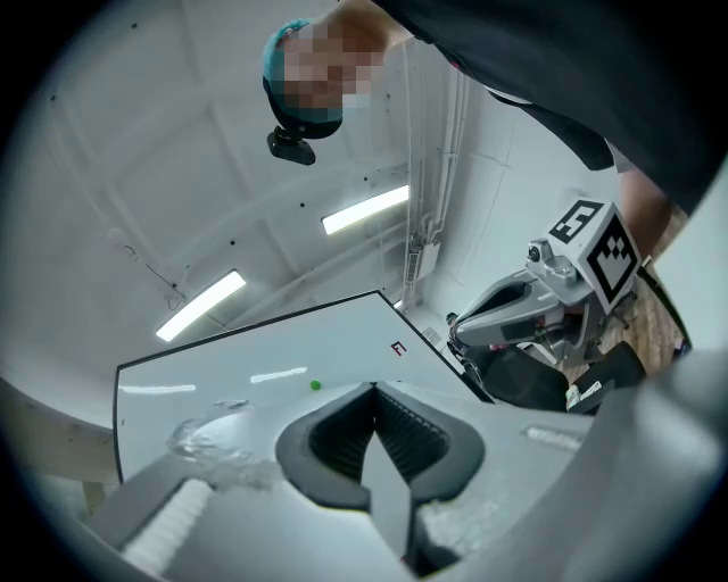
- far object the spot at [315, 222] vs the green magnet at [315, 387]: the spot at [315, 222]
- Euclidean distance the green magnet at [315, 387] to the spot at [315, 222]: 2.46 meters
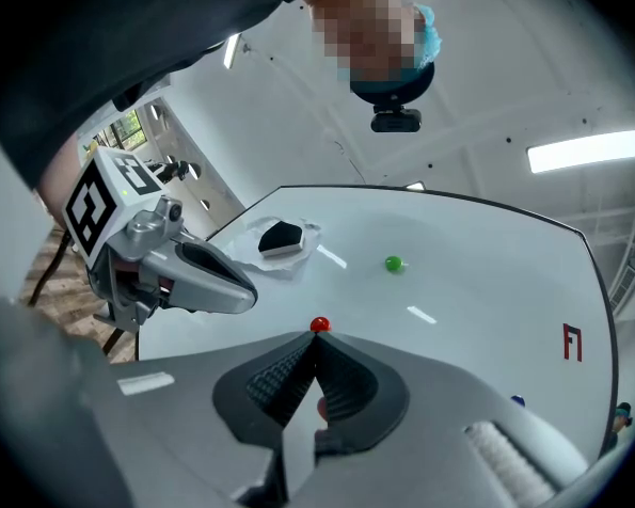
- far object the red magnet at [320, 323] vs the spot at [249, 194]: the spot at [249, 194]
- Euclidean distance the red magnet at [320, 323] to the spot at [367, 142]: 2.73 meters
